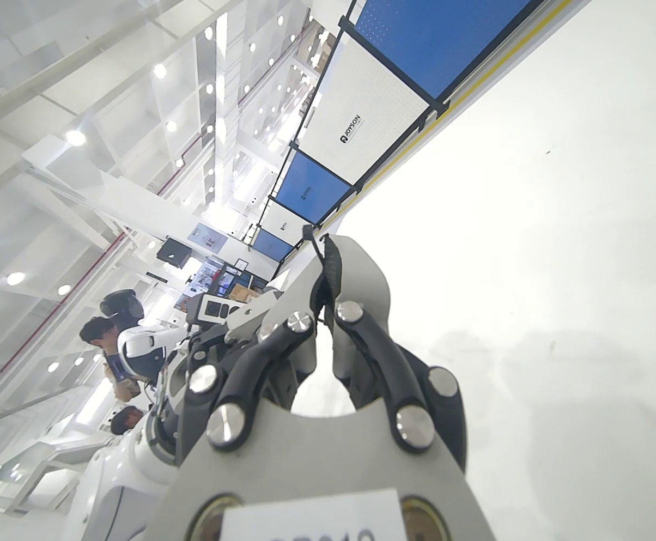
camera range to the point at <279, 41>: 568.7 centimeters.
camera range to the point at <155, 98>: 444.4 centimeters.
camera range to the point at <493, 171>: 26.7 centimeters.
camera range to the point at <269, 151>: 606.4 centimeters.
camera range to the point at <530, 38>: 132.6 centimeters.
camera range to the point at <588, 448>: 11.9 centimeters.
